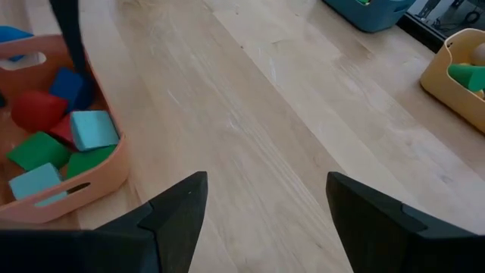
Question: how much further does the gripper need to advance to be level with the blue block @ column 95, row 135
Measure in cm.
Answer: 9.7 centimetres

Question: how much further does the gripper need to advance to be level with the red block @ column 39, row 108
Measure in cm.
Answer: 11.1 centimetres

Question: how much further does the gripper need to advance to be level with the grey-blue plastic bin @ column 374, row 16
Measure in cm.
Answer: 32.5 centimetres

Question: Sideways distance, fingertips to the grey-blue plastic bin, in cm?
Answer: right 18.9 centimetres

Question: Which way should you move, and how far in each direction, so you point directly at the red block @ column 39, row 108, in cm?
Answer: left 18.9 centimetres, up 0.4 centimetres

Question: How far to the left or right of where the gripper is pointing is the blue block @ column 95, row 135, in cm?
Answer: left 13.7 centimetres

Question: Determine the vertical component, in the gripper camera image, of the grey-blue plastic bin's offset from the gripper's pointing line. Measure in cm.
Answer: up 9.8 centimetres

